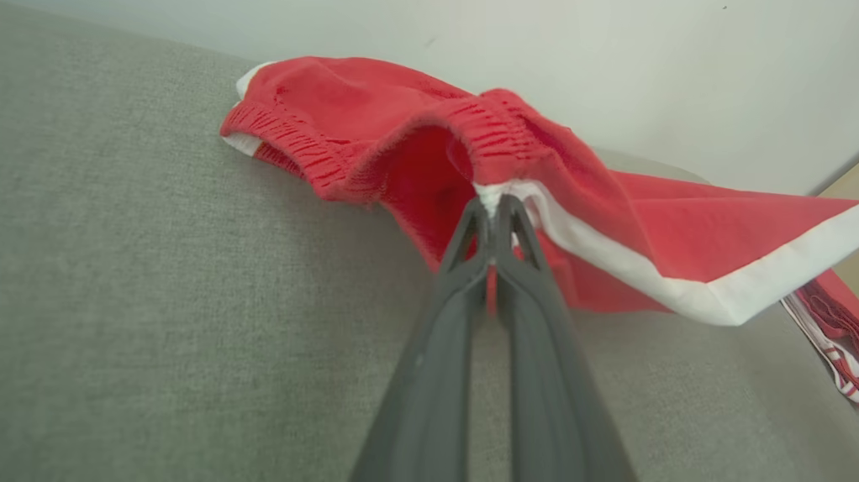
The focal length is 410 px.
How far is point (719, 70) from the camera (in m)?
0.69
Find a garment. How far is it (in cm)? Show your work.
Pixel: (697, 249)
Opposite edges: (226, 119), (824, 271)
Size in the image = √((824 − 226)² + (271 − 119)²) = 617 px
True size ≈ 32.0 cm
Depth = focal length × true size / size in the image = 410 × 32.0 / 617 = 21.3 cm
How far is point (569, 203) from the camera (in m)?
0.13
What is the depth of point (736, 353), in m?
0.31
